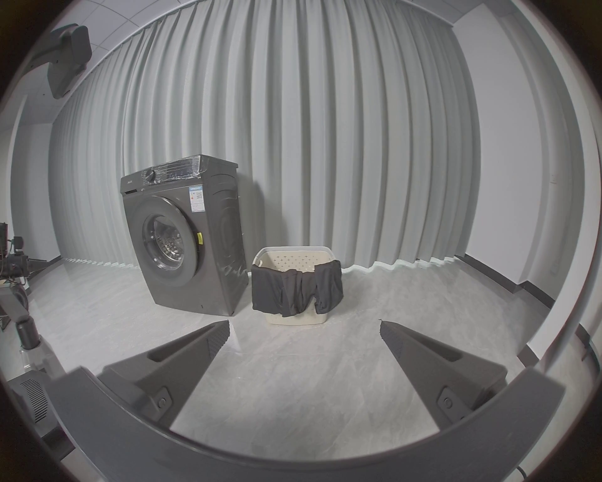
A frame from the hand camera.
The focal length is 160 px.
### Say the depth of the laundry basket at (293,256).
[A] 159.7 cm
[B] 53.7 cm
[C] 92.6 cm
[C]

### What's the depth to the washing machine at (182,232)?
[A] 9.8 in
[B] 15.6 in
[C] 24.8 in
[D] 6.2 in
[C]

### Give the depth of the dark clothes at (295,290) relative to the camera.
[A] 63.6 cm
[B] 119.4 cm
[A]

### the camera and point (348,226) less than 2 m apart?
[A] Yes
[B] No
[A]

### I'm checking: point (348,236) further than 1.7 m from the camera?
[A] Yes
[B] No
[B]

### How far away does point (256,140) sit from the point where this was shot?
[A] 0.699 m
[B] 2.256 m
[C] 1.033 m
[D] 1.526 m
[C]

